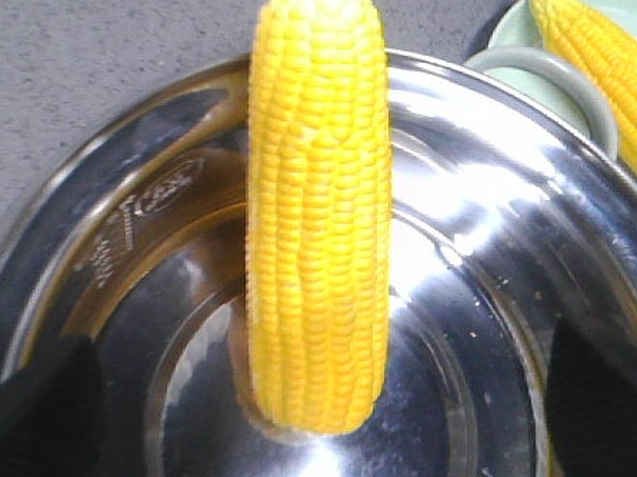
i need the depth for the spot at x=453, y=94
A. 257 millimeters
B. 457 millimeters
A.
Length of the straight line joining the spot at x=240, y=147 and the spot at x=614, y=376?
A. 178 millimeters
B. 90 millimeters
A.
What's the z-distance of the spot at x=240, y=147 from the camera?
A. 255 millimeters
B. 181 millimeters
A.
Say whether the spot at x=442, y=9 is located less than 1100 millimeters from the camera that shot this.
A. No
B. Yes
B.
